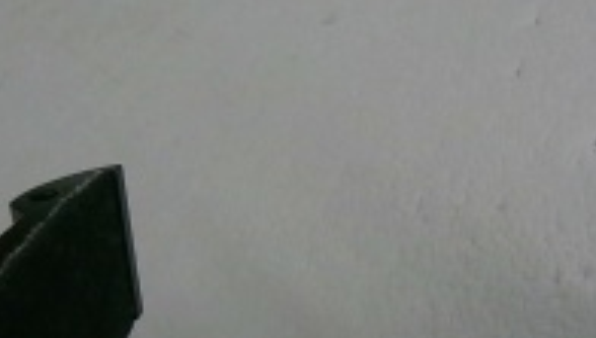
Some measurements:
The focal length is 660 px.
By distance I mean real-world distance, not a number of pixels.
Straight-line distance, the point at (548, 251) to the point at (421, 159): 3.5 cm.
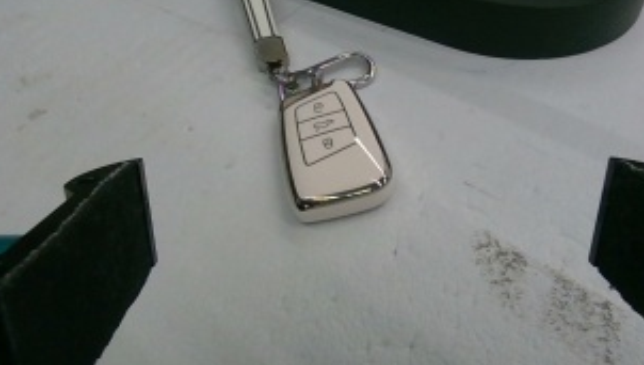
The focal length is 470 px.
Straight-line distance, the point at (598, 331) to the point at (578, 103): 10.7 cm.
